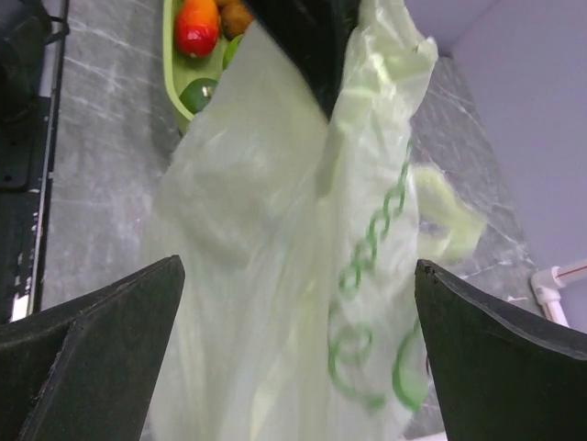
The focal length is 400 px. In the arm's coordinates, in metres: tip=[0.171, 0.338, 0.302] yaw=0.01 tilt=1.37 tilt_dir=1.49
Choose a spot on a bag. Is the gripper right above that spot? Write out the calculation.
Bag: pixel (259, 231)
Where the gripper would land: (183, 364)
Error right in the picture ≈ -0.008 m (measured in the arm's xy plane; from this camera angle, the point appears right of the landing spot)
Error up in the picture ≈ 0.026 m
Picture right, in the arm's axes = (cos(yaw), sin(yaw)) = (cos(0.01), sin(0.01)) = (1.000, 0.010)
Picture up, in the arm's axes = (-sin(yaw), cos(yaw)) = (-0.010, 1.000)
Move = error right × picture right + error up × picture up = -0.008 × (1.000, 0.010) + 0.026 × (-0.010, 1.000) = (-0.008, 0.026) m
Target = tip + move = (0.171, 0.338) + (-0.008, 0.026) = (0.163, 0.364) m
Length of the move = √((-0.008)² + 0.026²) = 0.027 m
Lined up (within 0.02 m)? 0.027 ≥ 0.02, so no
